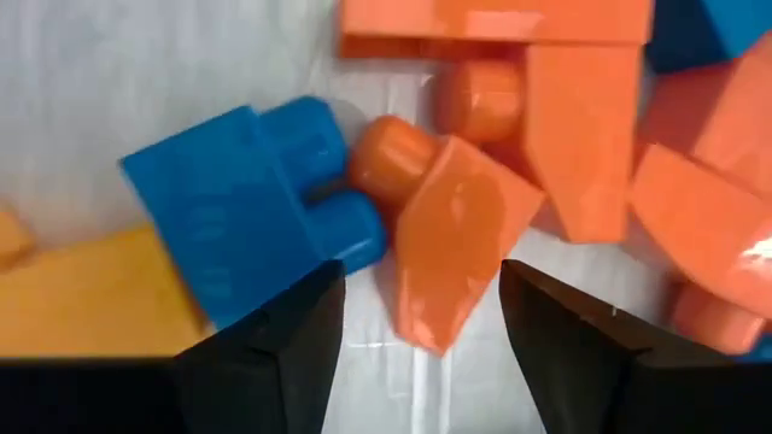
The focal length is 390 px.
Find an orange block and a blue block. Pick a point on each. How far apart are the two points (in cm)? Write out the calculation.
Orange block: at (465, 204), depth: about 12.3 cm
Blue block: at (223, 179), depth: about 10.9 cm
Offset across the image: about 7.0 cm
Depth offset = 12.3 - 10.9 = 1.4 cm
Straight-line distance = sqrt(offset across the image^2 + depth offset^2) = sqrt(7.0^2 + 1.4^2) = 7.1 cm
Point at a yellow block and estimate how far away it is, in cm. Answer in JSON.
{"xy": [94, 301], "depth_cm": 11.0}
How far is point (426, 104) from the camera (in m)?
0.146
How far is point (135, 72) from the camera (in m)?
0.129
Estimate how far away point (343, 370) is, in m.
0.160
